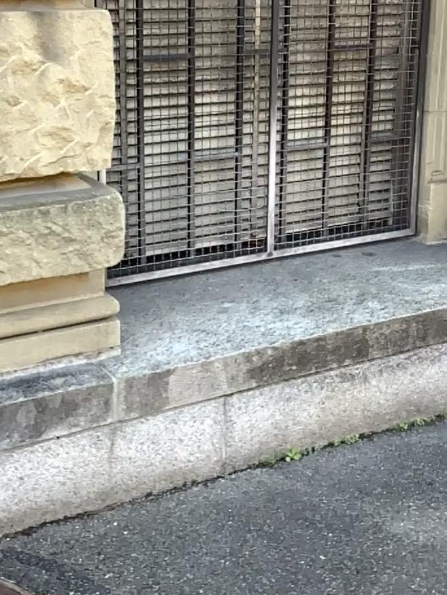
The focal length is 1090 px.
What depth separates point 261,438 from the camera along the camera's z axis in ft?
11.1

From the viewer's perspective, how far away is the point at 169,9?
3.63m

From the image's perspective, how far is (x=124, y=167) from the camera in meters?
3.70

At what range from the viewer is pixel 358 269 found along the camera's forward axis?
399 cm

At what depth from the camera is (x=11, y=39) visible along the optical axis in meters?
2.78

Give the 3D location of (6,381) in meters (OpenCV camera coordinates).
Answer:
(-0.58, 0.22, 2.97)

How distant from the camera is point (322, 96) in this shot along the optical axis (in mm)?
4041

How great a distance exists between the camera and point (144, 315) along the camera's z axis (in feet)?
11.6

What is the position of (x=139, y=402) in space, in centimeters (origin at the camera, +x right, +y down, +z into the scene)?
(-24, 29, 313)

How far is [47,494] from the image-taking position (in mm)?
3058

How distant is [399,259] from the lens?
4.10m
